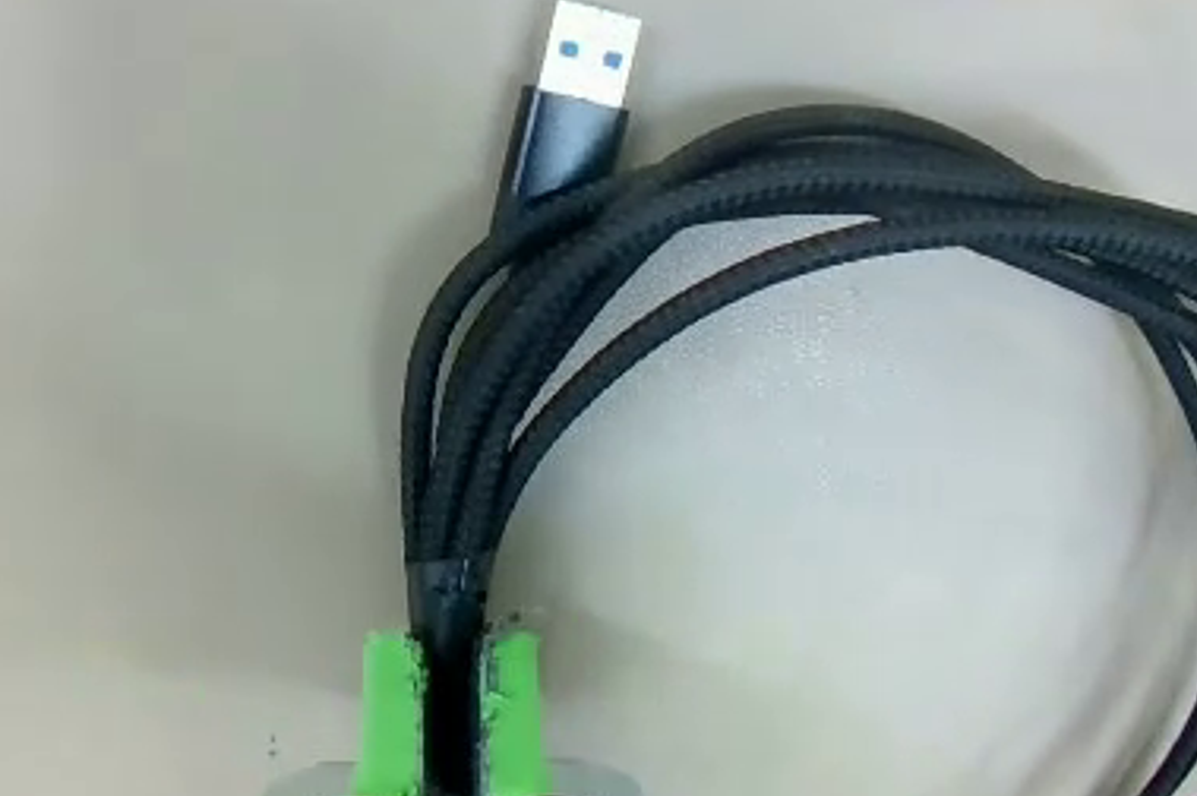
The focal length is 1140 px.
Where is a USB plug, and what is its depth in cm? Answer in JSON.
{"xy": [582, 71], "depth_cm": 14.3}
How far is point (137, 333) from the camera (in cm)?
15.5
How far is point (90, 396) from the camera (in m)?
0.157
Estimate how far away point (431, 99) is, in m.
0.148
